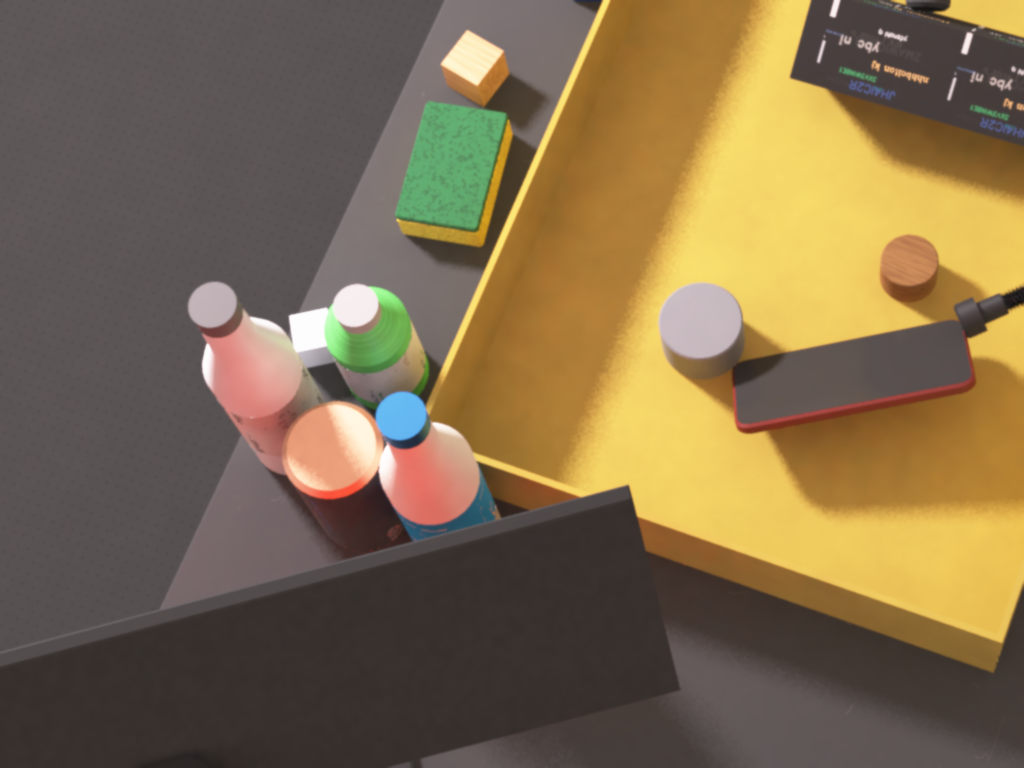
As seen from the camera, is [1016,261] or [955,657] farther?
[1016,261]

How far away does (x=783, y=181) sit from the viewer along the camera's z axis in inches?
62.91

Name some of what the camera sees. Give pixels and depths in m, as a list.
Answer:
- cylinder [909, 268]: 1.531 m
- can [342, 474]: 1.432 m

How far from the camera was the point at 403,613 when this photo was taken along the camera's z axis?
108.0cm

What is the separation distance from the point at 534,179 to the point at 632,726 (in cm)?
37.8

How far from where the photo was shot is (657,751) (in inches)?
57.67

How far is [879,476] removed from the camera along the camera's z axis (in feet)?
4.95

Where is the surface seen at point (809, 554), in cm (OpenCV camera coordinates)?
(19.7, 11.3, 149.7)

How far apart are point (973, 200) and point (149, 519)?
1191 mm

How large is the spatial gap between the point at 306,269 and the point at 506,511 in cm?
107.7

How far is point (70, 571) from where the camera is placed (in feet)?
8.11

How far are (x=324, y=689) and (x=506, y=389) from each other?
44.1 cm

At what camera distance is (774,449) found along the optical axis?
1.53m

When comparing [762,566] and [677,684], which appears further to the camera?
[762,566]

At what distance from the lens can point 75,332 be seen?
257.6 cm

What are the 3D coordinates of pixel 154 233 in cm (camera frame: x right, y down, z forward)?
(-41.4, -17.4, 261.0)

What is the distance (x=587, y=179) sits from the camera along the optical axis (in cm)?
161.8
